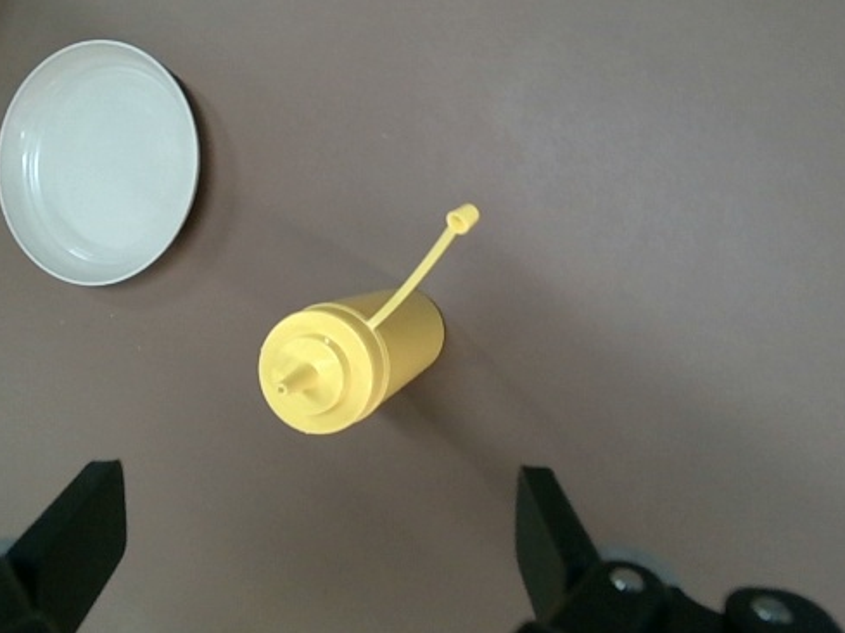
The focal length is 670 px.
how far ahead along the gripper direction is the yellow squeeze bottle at (337, 357)
15 cm
